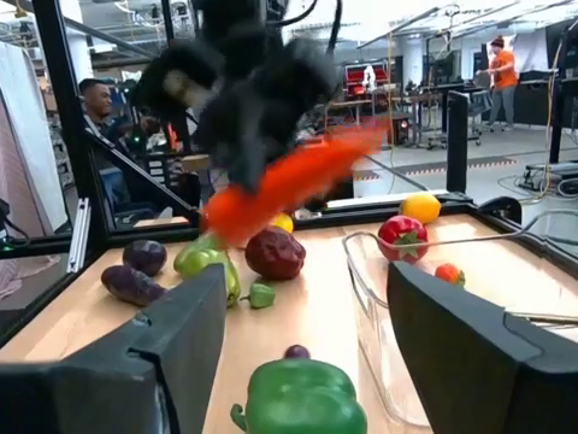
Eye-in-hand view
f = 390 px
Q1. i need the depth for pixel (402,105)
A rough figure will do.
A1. approximately 492 centimetres

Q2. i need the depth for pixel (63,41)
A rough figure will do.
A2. approximately 67 centimetres

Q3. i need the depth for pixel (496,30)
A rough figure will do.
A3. approximately 462 centimetres

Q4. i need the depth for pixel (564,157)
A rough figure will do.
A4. approximately 367 centimetres

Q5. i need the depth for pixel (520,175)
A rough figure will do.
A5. approximately 356 centimetres

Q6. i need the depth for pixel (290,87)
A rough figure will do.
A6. approximately 30 centimetres

